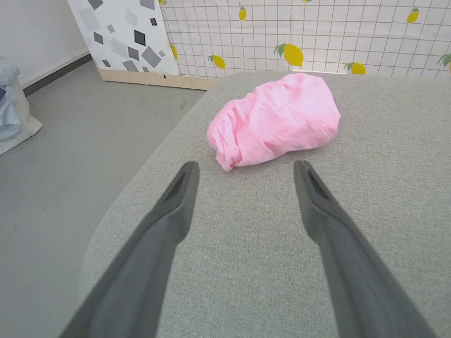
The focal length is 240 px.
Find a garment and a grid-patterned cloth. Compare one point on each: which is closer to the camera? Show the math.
Garment: pixel (271, 123), depth ≈ 28.2 cm
Grid-patterned cloth: pixel (346, 27), depth ≈ 85.1 cm
Depths: 28.2 < 85.1
Answer: garment
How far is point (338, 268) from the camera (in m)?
0.065
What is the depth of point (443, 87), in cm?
41.2
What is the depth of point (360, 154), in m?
0.306
